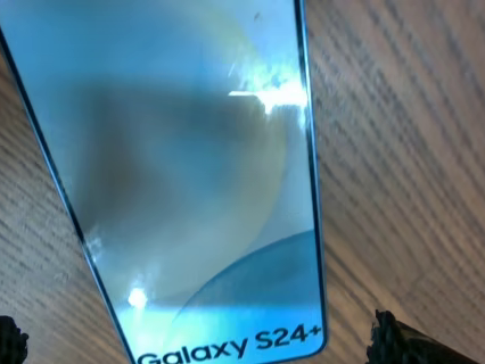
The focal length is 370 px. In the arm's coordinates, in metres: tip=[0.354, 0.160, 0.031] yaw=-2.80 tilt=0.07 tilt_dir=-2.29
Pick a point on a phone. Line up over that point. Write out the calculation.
Phone: at (162, 81)
Spot straight below the gripper: (191, 266)
Offset right in the picture ~ -0.008 m
Offset up in the picture ~ 0.059 m
Picture right, in the arm's axes = (cos(yaw), sin(yaw)) = (cos(-2.80), sin(-2.80)) = (-0.942, -0.335)
Picture up, in the arm's axes = (-sin(yaw), cos(yaw)) = (0.335, -0.942)
Move = offset right * picture right + offset up * picture up = -0.008 * (-0.942, -0.335) + 0.059 * (0.335, -0.942) = (0.027, -0.053) m
Target = tip + move = (0.354, 0.160) + (0.027, -0.053) = (0.381, 0.107) m
Length of the move = sqrt(0.027**2 + (-0.053)**2) = 0.059 m
Lined up already (within 0.02 m)? 0.059 >= 0.02, so no
